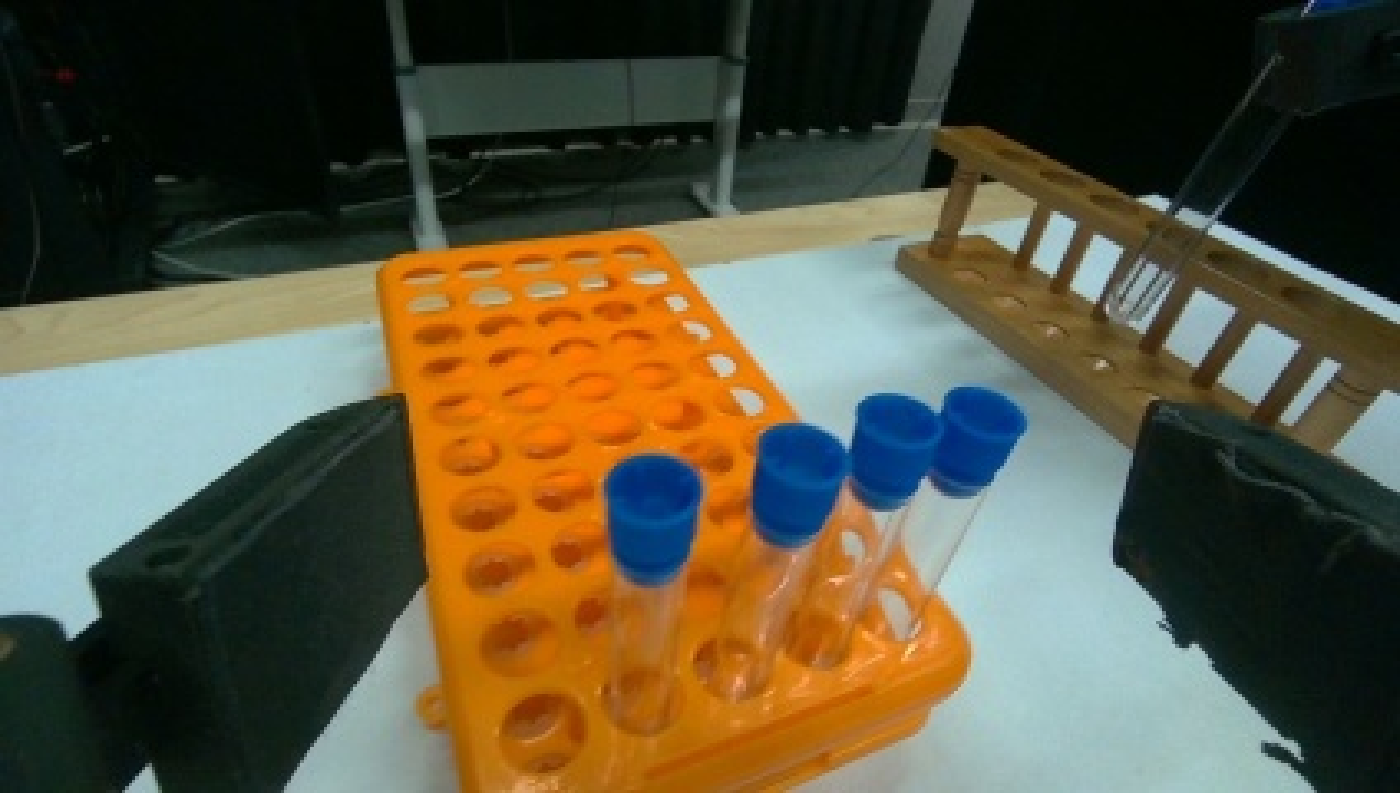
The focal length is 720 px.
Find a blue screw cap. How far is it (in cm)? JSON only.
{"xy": [896, 421], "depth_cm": 13.6}
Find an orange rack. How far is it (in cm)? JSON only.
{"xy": [569, 365], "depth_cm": 25.6}
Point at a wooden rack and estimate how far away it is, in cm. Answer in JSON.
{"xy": [1101, 361], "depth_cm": 35.4}
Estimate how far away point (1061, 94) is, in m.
1.277
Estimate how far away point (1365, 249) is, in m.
0.902
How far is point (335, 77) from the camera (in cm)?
184.2
